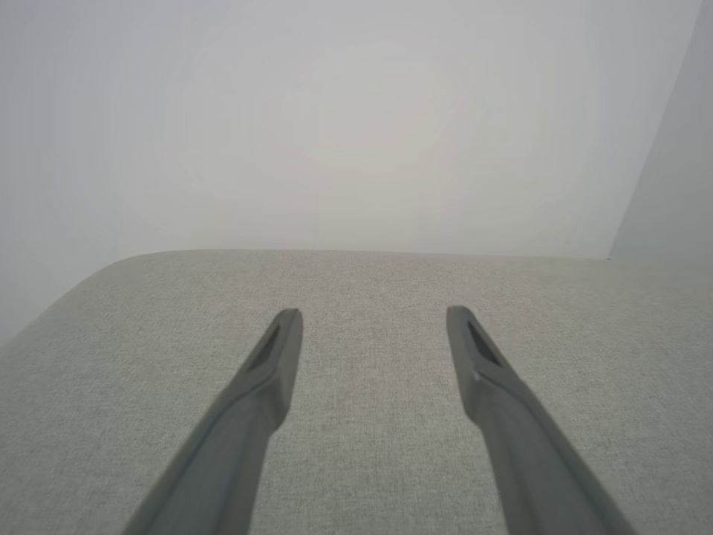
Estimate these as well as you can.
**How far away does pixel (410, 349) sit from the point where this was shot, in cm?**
31.3 cm

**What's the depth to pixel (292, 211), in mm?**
681 mm

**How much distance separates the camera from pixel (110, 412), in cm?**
26.7 cm

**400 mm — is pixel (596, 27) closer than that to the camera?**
No

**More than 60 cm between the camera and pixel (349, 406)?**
No

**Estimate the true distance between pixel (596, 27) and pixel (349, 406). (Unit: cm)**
68.5 cm

